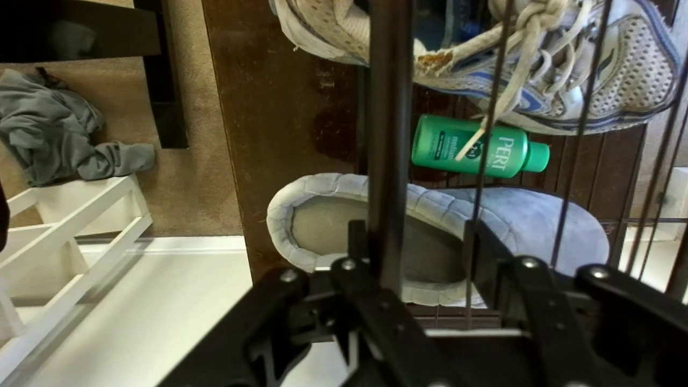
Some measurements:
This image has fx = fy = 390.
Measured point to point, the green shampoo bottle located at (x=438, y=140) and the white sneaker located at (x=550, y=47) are 3.6 in apart.
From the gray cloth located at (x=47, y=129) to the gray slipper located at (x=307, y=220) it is 49.3 in.
